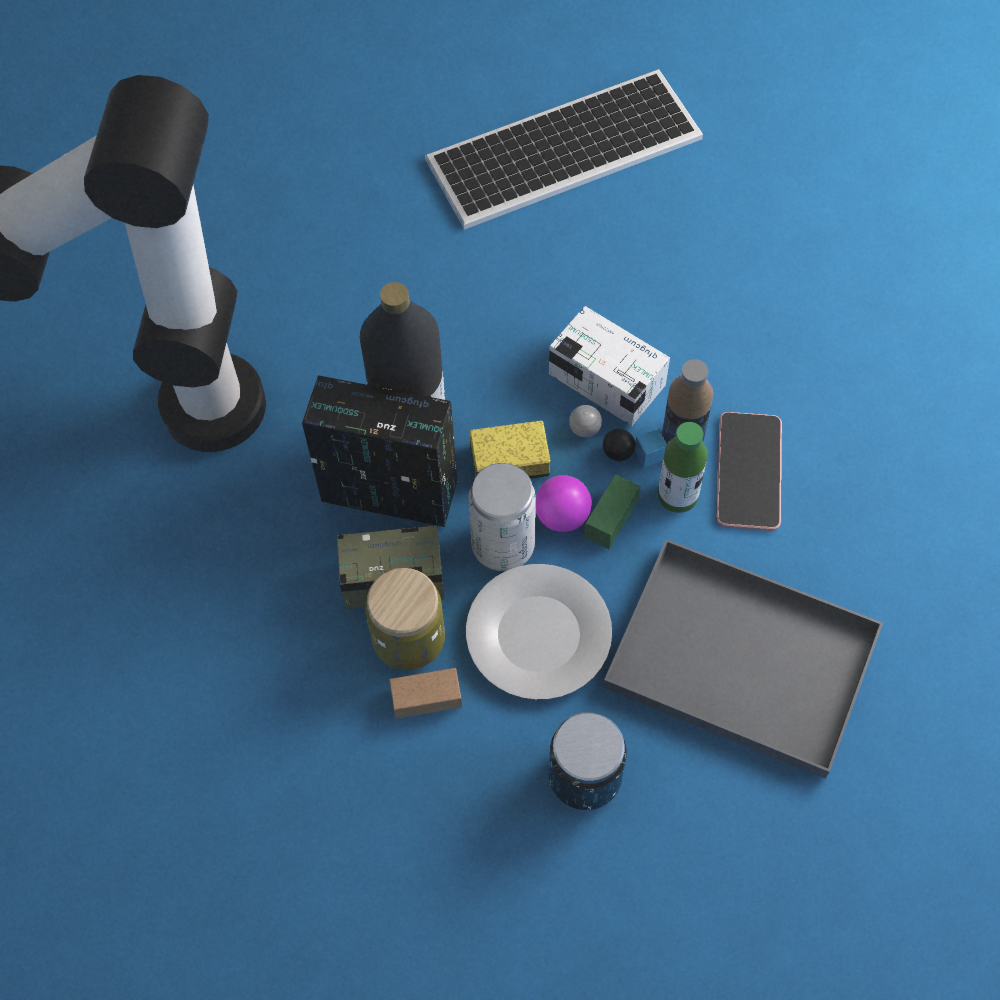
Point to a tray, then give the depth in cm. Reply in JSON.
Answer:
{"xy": [744, 657], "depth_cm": 176.7}

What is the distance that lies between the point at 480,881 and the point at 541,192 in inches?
36.20

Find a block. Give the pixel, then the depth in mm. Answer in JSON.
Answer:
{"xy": [612, 511], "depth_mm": 1816}

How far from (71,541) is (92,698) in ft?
0.67

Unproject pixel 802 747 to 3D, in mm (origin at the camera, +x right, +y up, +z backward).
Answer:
(336, -275, -1717)

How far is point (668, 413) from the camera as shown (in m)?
1.83

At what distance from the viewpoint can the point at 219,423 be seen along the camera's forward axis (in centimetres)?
188.2

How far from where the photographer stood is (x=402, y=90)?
216.8cm

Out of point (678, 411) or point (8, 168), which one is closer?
point (8, 168)

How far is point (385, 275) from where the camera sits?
6.637 feet

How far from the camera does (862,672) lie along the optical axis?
1734mm

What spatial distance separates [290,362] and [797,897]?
2.932ft

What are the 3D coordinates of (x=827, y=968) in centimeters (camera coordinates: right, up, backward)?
(34.1, -48.8, -161.0)

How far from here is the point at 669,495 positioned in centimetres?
182.7

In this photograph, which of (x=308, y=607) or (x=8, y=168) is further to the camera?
(x=308, y=607)

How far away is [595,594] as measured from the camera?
179.3cm

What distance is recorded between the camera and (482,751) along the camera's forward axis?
172.3 centimetres

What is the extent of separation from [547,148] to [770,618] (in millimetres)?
731

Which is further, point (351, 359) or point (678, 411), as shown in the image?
point (351, 359)
